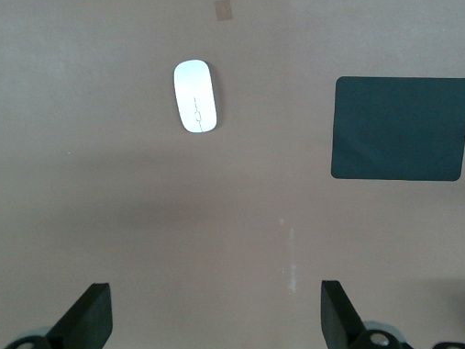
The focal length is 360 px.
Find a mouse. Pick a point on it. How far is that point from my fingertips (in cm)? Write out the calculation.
Where the fingertips would meet: at (218, 288), depth ≈ 16.4 cm
Mouse: at (193, 87), depth ≈ 55.5 cm
Forward = object depth − fingertip depth = 55.5 − 16.4 = 39.1 cm
Right of the fingertips ≈ -6.2 cm
Down from the fingertips ≈ -16.5 cm
Total distance = √(forward² + right² + down²) = √(39.1² + (-6.2)² + (-16.5)²) = 42.9 cm
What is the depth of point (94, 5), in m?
0.55
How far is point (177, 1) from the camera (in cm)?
54.1
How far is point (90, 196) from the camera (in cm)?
61.3
